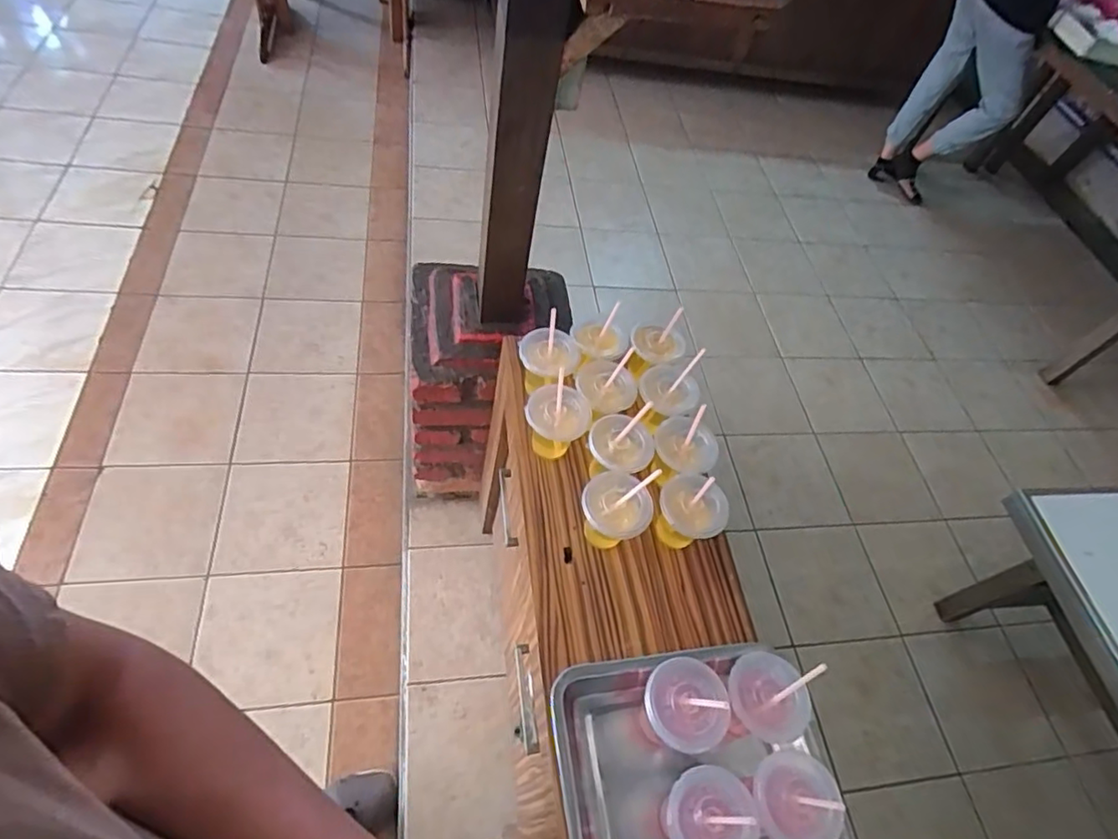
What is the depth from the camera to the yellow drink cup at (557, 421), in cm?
87.6
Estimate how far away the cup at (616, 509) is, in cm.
79.3
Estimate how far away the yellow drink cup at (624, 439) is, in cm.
83.7
